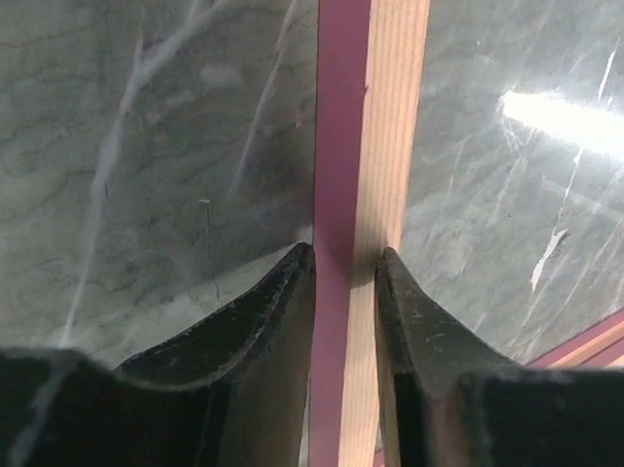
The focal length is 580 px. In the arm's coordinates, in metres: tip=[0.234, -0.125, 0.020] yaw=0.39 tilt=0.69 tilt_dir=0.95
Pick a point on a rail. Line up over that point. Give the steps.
Rail: pixel (377, 66)
Where the gripper would land: (344, 256)
Gap right in the image: about 0.008 m
Gap up in the image: about 0.050 m
Image right, in the arm's axes = (cos(yaw), sin(yaw)) = (cos(0.39), sin(0.39)) = (0.925, 0.380)
Image up, in the arm's axes = (-sin(yaw), cos(yaw)) = (-0.380, 0.925)
Move = gap right * image right + gap up * image up = 0.008 * (0.925, 0.380) + 0.050 * (-0.380, 0.925) = (-0.012, 0.049) m
Goal = tip + move = (0.234, -0.125) + (-0.012, 0.049) = (0.222, -0.076) m
Distance to move = sqrt((-0.012)^2 + 0.049^2) = 0.050 m
Lined up before moving (within 0.02 m)? 0.050 >= 0.02, so no
